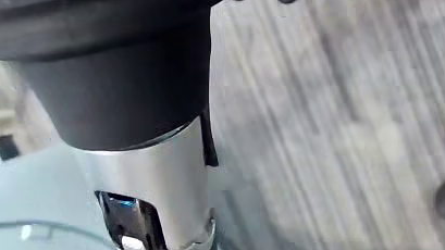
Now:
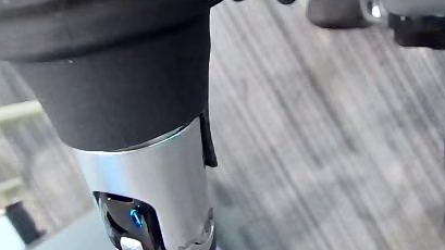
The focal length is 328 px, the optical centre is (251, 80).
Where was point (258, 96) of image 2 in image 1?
[261, 50]
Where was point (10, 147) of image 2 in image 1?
[6, 78]
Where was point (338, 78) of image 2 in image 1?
[351, 39]
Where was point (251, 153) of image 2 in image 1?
[246, 111]
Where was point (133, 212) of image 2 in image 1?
on the gripper
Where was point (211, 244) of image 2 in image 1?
on the gripper
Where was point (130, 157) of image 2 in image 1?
on the gripper
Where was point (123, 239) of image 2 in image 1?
on the gripper
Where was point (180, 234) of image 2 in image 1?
on the gripper
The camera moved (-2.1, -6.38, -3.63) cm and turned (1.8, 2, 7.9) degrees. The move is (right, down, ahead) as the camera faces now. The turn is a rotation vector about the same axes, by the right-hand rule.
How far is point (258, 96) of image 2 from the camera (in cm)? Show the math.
In image 1: (261, 50)
Lens distortion: small
Corrected for the turn = (261, 50) rotated by (-1.8, -2, -7.9) degrees = (246, 60)
Shift in y = 60 − 96 = -36 px
Pixels from centre = 60 − 80 = -20 px
Depth = (focal length × move down − pixels from centre × move ahead) ÷ shift = (328 × (-6.38) − (-20) × (-3.63)) ÷ (-36) = (-2092.64 − 72.6) ÷ (-36) = -2165.24 ÷ (-36) = 60.1 cm
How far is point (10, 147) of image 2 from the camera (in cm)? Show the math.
In image 1: (6, 78)
Lens distortion: small
Corrected for the turn = (6, 78) rotated by (-1.8, -2, -7.9) degrees = (-10, 124)
Shift in y = 124 − 147 = -23 px
Pixels from centre = 124 − 80 = 44 px
Depth = (focal length × move down − pixels from centre × move ahead) ÷ shift = (328 × (-6.38) − 44 × (-3.63)) ÷ (-23) = (-2092.64 − (-159.72)) ÷ (-23) = -1932.92 ÷ (-23) = 84.0 cm
